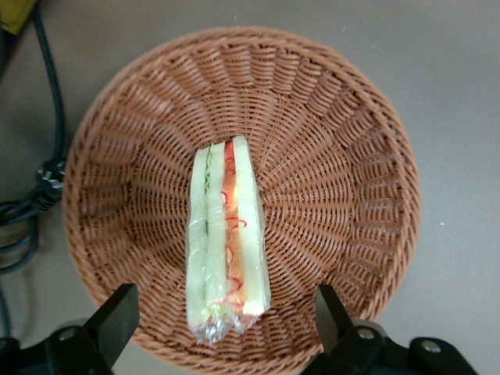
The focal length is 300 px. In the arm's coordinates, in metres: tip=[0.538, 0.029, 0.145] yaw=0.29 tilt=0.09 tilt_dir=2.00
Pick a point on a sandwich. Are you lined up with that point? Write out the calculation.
Sandwich: pixel (224, 250)
Spot straight below the gripper: (233, 270)
Error right in the picture ≈ -0.006 m
Error up in the picture ≈ 0.010 m
Picture right, in the arm's axes = (cos(yaw), sin(yaw)) = (cos(0.29), sin(0.29)) = (0.958, 0.286)
Picture up, in the arm's axes = (-sin(yaw), cos(yaw)) = (-0.286, 0.958)
Move = error right · picture right + error up · picture up = -0.006 · (0.958, 0.286) + 0.010 · (-0.286, 0.958) = (-0.009, 0.008) m
Target = tip + move = (0.538, 0.029) + (-0.009, 0.008) = (0.529, 0.037) m
Length of the move = √((-0.009)² + 0.008²) = 0.012 m
Lined up (within 0.02 m)? 0.012 < 0.02, so yes
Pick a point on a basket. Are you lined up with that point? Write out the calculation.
Basket: pixel (337, 155)
Spot straight below the gripper: (233, 270)
Error right in the picture ≈ 0.091 m
Error up in the picture ≈ 0.074 m
Picture right, in the arm's axes = (cos(yaw), sin(yaw)) = (cos(0.29), sin(0.29)) = (0.958, 0.286)
Picture up, in the arm's axes = (-sin(yaw), cos(yaw)) = (-0.286, 0.958)
Move = error right · picture right + error up · picture up = 0.091 · (0.958, 0.286) + 0.074 · (-0.286, 0.958) = (0.066, 0.097) m
Target = tip + move = (0.538, 0.029) + (0.066, 0.097) = (0.604, 0.126) m
Length of the move = √(0.066² + 0.097²) = 0.117 m
Lined up (within 0.02 m)? 0.117 ≥ 0.02, so no
